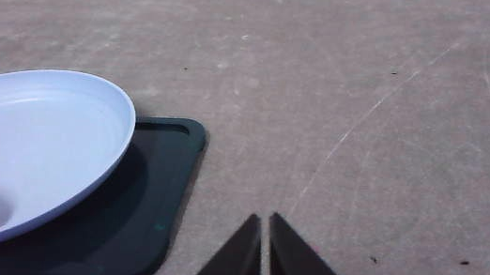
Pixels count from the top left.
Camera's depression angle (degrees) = 36
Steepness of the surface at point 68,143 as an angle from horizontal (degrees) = 5
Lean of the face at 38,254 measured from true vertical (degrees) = 88
